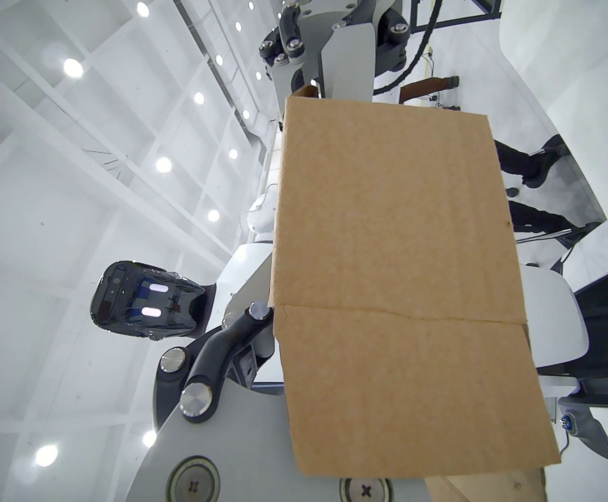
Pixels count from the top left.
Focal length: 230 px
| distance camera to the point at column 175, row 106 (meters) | 4.83 |
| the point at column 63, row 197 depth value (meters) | 3.45 |
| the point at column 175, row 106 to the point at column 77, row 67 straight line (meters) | 1.75 |
